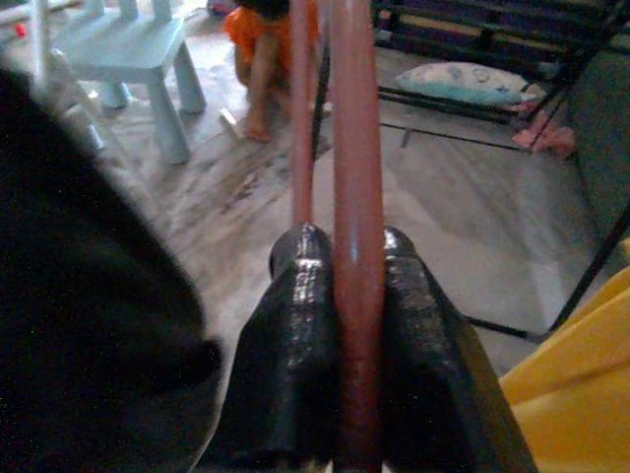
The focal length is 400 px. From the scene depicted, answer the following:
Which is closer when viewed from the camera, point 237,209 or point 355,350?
point 355,350

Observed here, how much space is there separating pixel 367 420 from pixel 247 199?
1.010 meters

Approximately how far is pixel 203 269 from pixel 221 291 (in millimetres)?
74

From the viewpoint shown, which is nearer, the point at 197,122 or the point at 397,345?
the point at 397,345

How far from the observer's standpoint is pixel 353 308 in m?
0.063

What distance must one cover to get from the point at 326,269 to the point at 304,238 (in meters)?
0.010

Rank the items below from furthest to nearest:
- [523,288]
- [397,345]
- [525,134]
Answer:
[525,134]
[523,288]
[397,345]

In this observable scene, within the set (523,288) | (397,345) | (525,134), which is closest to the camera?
(397,345)

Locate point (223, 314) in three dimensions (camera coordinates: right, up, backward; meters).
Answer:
(-0.196, -0.172, -0.850)

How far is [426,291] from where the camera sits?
0.065 m

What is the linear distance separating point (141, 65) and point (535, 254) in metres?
1.043

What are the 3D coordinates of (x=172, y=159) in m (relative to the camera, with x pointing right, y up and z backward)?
(-0.397, 0.209, -1.100)

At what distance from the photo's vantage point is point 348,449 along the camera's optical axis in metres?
0.060

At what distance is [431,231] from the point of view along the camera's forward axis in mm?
998

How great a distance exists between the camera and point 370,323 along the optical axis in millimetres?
63

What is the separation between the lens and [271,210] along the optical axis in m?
1.029

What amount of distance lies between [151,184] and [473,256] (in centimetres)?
85.1

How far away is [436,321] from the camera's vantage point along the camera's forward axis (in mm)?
60

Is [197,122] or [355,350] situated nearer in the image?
[355,350]

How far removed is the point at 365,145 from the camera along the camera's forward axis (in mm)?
68

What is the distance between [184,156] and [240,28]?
0.386m

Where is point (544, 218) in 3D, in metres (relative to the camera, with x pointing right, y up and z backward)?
(0.601, 0.042, -1.034)

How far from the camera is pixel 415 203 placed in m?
1.055
